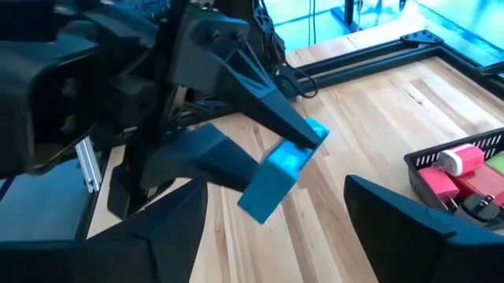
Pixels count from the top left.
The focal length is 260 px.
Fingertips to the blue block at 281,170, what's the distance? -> 0.7 centimetres
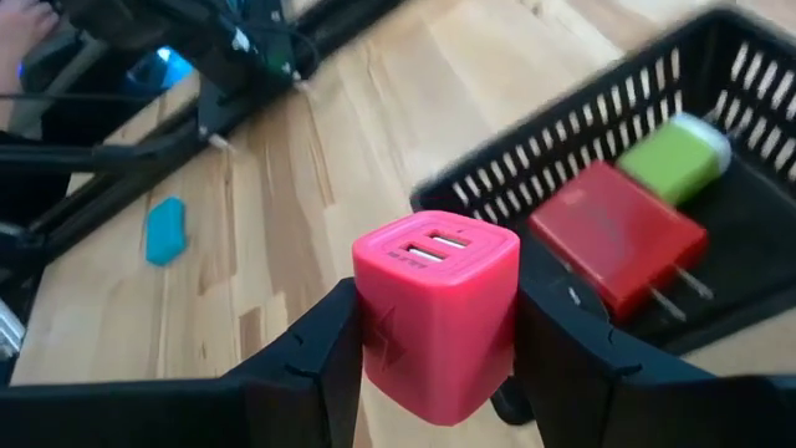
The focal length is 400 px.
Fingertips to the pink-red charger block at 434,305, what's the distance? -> 2.8 centimetres
